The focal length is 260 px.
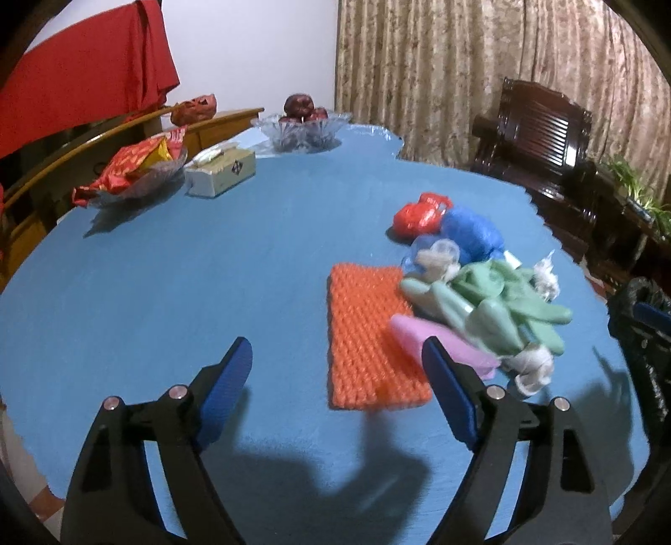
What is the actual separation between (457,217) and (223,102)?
5.888 ft

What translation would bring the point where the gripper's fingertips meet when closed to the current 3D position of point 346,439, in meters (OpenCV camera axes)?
(0.006, 0.067, 0.005)

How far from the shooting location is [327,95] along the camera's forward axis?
206.0 cm

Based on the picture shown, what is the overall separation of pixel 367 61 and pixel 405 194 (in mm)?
2264

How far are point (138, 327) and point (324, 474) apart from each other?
0.696 ft

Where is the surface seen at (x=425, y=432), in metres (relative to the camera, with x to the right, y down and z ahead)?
(0.056, 0.101, 0.137)

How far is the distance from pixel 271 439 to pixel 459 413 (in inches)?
4.70

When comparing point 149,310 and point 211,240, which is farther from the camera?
point 211,240

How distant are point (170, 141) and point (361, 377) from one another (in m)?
0.63

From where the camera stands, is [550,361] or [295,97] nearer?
[550,361]

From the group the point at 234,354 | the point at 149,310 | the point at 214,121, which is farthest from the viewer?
the point at 214,121

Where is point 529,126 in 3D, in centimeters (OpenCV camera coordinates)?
(129.9, -101.2, 116.3)

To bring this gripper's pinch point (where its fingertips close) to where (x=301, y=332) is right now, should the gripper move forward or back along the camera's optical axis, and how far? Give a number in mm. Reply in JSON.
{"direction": "forward", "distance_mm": 68}

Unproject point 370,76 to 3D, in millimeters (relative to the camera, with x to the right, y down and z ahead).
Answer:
(294, -1806, 1818)

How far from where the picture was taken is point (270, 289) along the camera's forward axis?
0.23 meters

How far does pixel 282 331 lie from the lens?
7.86 inches

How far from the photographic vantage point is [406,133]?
1.98 metres

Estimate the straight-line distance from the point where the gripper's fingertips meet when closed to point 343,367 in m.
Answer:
0.04

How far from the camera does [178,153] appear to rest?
1.468ft

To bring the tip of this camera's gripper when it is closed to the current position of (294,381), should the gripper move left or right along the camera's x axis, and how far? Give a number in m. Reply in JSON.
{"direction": "left", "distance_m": 0.030}

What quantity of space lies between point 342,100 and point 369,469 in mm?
2716

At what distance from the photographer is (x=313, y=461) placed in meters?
0.12

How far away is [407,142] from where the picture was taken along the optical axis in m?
2.03

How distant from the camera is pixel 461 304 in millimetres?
167

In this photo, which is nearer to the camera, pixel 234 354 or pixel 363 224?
pixel 234 354

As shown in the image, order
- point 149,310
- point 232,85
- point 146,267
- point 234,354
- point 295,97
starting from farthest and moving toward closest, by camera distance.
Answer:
point 232,85 → point 295,97 → point 146,267 → point 149,310 → point 234,354

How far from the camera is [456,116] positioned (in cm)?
164.9
